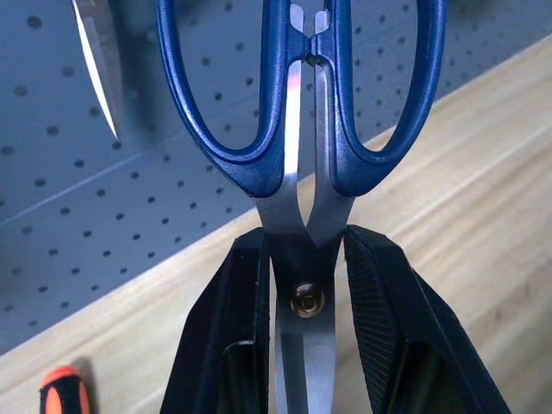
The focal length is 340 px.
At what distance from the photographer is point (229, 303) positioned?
0.068 metres

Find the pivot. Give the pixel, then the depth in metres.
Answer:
[309,298], 0.098 metres

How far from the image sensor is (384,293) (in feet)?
0.225

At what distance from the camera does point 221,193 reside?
0.280 meters

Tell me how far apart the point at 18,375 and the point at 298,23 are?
301mm

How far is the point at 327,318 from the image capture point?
0.099 metres

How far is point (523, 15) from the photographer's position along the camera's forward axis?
359 millimetres

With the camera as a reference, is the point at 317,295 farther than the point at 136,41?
No

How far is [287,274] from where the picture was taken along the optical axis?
0.095 metres

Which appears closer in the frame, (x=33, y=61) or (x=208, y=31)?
(x=33, y=61)

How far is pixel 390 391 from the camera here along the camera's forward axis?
2.60 inches

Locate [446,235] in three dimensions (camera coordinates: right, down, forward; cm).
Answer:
(13.1, 2.0, 25.5)

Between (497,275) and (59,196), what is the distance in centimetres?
29.3

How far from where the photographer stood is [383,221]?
0.896 feet

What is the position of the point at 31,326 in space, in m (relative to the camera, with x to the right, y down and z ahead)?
(-0.187, 0.091, 0.259)

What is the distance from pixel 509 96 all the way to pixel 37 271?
45.5cm

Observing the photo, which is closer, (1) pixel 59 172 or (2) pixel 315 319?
(2) pixel 315 319

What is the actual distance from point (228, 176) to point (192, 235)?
0.719ft

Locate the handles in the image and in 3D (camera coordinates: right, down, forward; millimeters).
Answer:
(274, 103), at (0, -26, 82)
